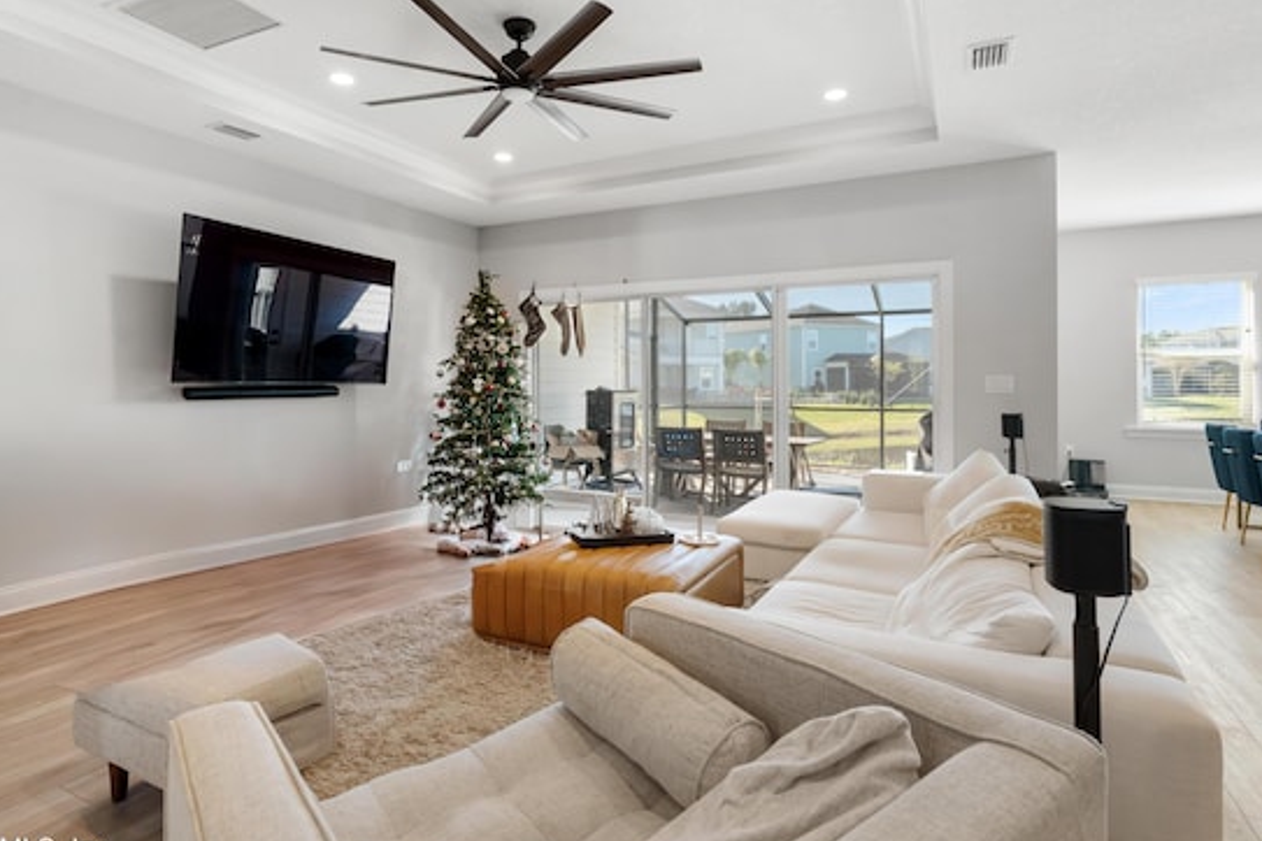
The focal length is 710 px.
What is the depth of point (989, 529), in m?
2.219
